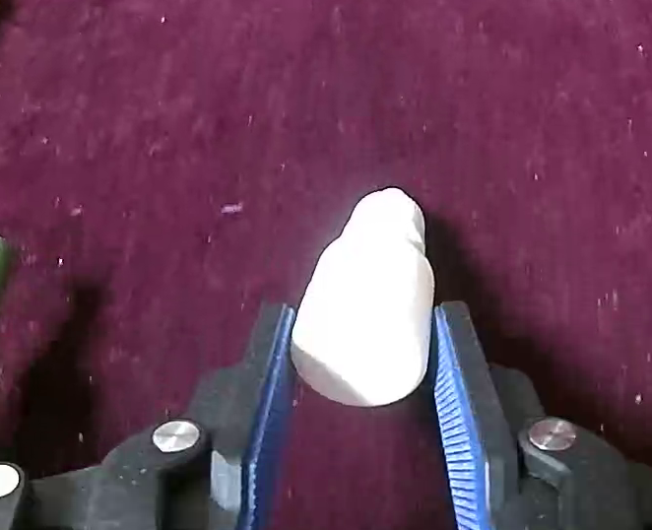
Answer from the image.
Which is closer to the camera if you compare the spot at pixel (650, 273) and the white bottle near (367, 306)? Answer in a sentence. Looking at the spot at pixel (650, 273) and the white bottle near (367, 306), what sits nearer the lens is the white bottle near (367, 306).
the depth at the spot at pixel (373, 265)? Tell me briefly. The depth of the spot at pixel (373, 265) is 4.6 inches.
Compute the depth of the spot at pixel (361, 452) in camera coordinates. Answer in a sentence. In this image, the depth of the spot at pixel (361, 452) is roughly 5.7 inches.
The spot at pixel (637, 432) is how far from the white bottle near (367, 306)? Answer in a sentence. distance from the white bottle near (367, 306) to the spot at pixel (637, 432) is roughly 2.9 inches
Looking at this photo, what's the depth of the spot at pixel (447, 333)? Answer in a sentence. The z-distance from the camera to the spot at pixel (447, 333) is 4.2 inches.
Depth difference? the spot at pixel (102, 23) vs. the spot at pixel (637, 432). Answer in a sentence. The front-to-back separation from the spot at pixel (637, 432) back to the spot at pixel (102, 23) is 4.4 inches.
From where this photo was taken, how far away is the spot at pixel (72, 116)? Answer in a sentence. In this image, the depth of the spot at pixel (72, 116) is roughly 8.7 inches.
